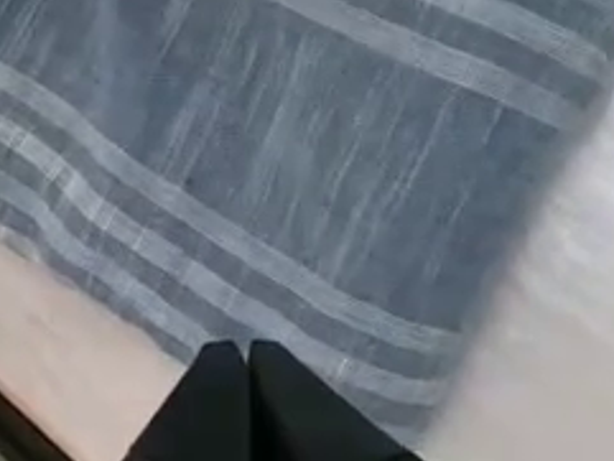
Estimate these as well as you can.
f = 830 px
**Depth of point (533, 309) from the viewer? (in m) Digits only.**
0.261

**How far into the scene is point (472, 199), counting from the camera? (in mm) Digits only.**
262

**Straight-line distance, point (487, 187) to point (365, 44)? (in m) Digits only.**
0.059

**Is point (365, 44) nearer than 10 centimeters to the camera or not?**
no

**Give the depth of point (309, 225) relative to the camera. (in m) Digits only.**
0.274

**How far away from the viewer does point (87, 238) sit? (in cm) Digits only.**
28.1

